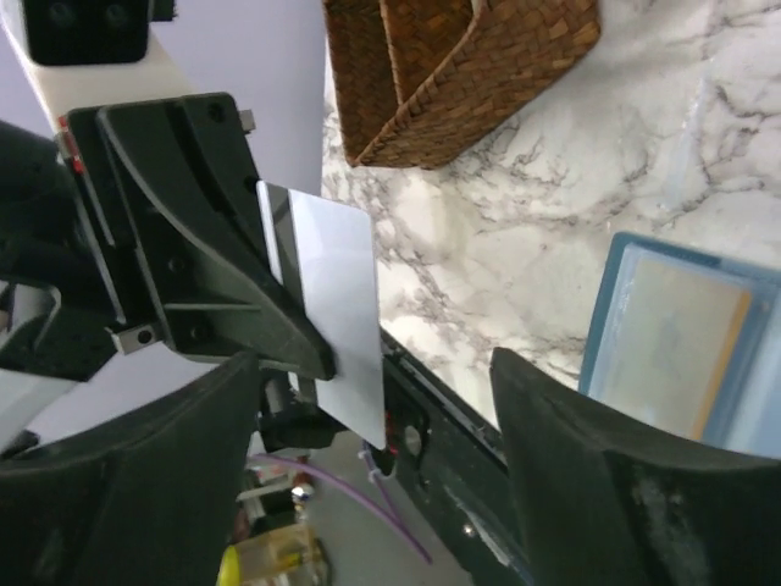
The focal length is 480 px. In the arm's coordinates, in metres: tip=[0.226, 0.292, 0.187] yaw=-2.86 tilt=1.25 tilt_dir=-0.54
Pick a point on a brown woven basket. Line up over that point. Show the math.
Brown woven basket: pixel (432, 97)
Where the gripper would land: (374, 359)
Gap right in the picture ≈ -0.121 m, after correcting for the viewing angle (in raw pixels, the point is right of the landing spot)
Gap up in the picture ≈ 0.122 m
Picture right, in the arm's axes = (cos(yaw), sin(yaw)) = (cos(-2.86), sin(-2.86)) = (-0.961, -0.278)
Picture up, in the arm's axes = (-sin(yaw), cos(yaw)) = (0.278, -0.961)
Move = gap right × picture right + gap up × picture up = -0.121 × (-0.961, -0.278) + 0.122 × (0.278, -0.961) = (0.150, -0.084) m
Target = tip + move = (0.226, 0.292) + (0.150, -0.084) = (0.376, 0.208) m
Distance to move = √(0.150² + (-0.084)²) = 0.172 m
Already lined up (within 0.02 m)? 0.172 ≥ 0.02, so no
